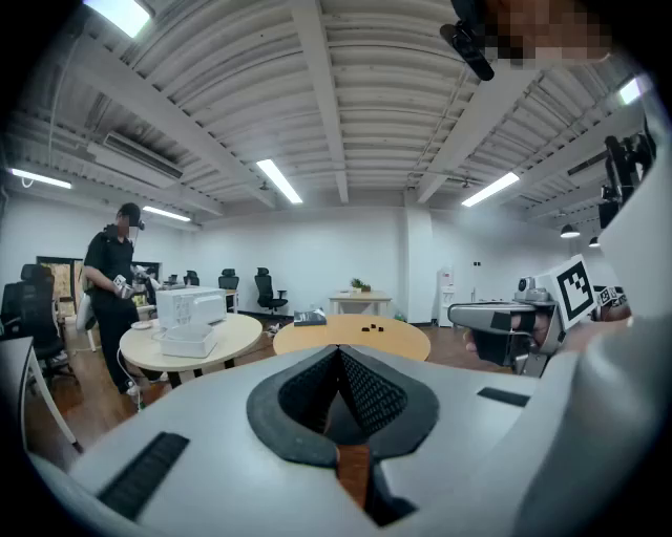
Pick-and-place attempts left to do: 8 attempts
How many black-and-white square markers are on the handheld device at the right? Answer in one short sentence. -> There is one black-and-white square marker facing the camera.
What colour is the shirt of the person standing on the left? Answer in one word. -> Black
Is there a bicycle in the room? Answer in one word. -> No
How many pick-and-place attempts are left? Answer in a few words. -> 8 attempts
I wonder if the spot seen at (x=310, y=315) is further away from the camera than point (x=387, y=297). Yes or no? -> No
